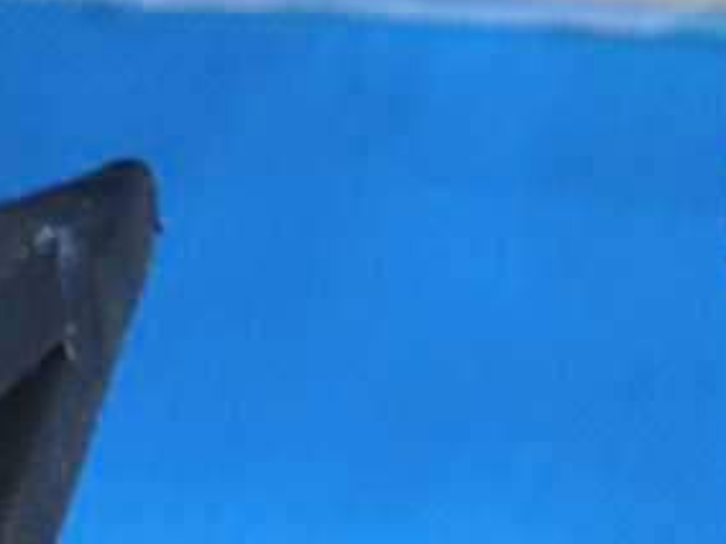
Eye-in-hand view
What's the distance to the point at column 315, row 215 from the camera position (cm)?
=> About 19.5 cm.
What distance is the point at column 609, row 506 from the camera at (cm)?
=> About 19.6 cm.
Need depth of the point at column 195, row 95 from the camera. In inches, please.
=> About 7.6 in.
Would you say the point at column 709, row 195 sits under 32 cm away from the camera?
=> Yes.
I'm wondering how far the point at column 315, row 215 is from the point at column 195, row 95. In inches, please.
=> About 0.8 in.
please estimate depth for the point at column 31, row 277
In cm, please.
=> About 12.4 cm.
